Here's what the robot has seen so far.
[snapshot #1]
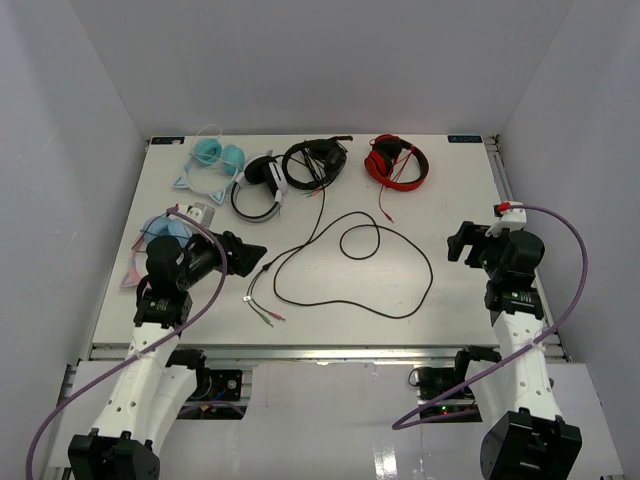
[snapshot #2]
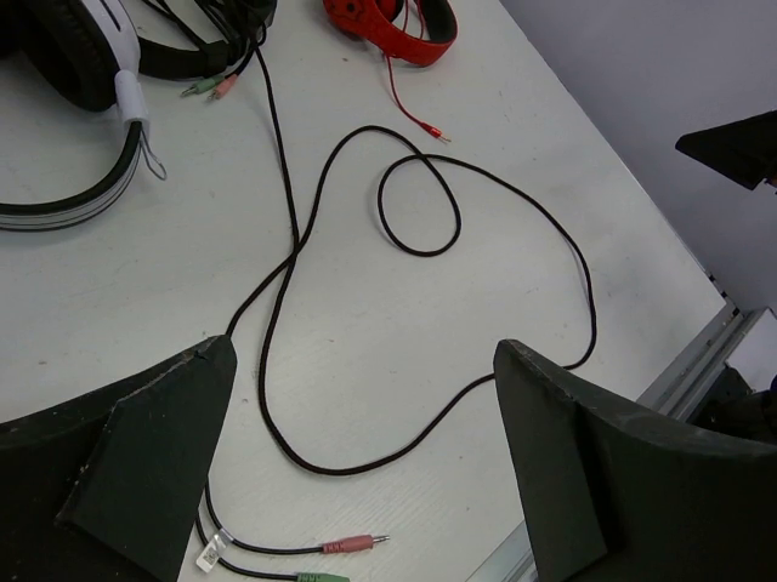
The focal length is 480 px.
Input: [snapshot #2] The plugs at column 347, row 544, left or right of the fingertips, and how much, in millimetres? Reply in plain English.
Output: The lateral shift required before the jaws line up with the plugs at column 347, row 544 is 15 mm to the left.
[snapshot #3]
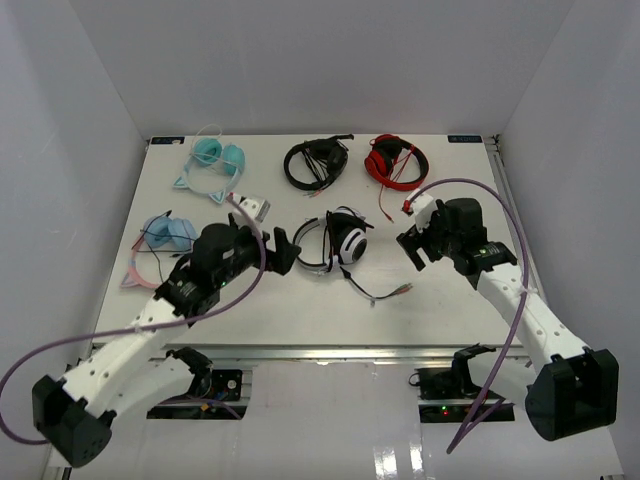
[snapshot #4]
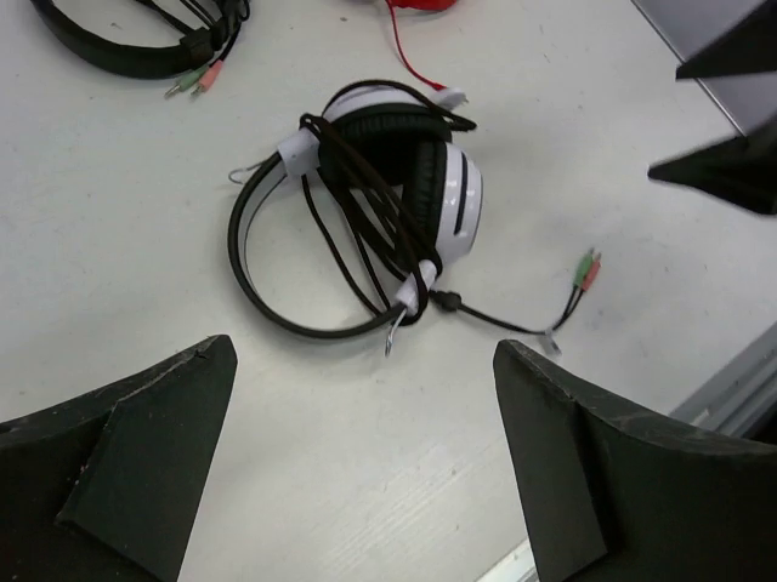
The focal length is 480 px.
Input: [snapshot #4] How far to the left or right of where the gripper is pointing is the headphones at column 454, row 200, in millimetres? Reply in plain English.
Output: The left/right gap between the gripper fingers and the headphones at column 454, row 200 measures 55 mm to the right.
